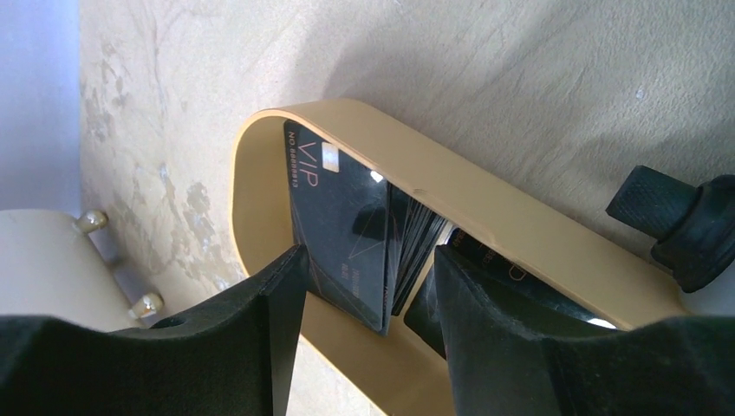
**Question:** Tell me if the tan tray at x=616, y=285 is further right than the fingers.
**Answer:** Yes

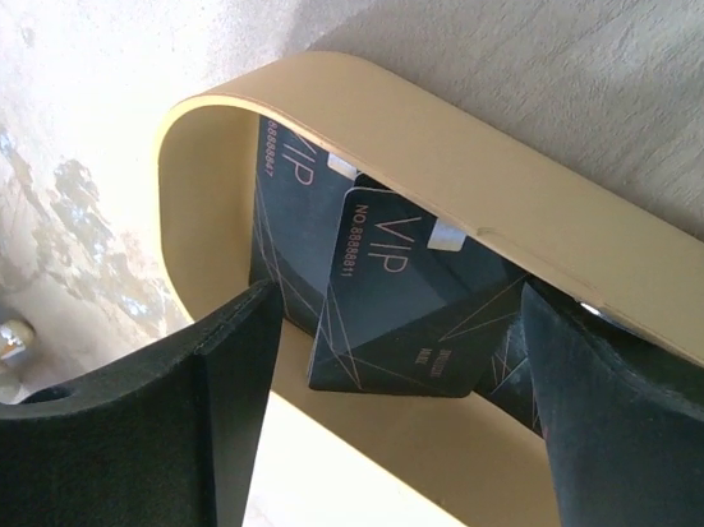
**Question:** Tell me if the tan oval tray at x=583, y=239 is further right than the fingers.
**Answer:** Yes

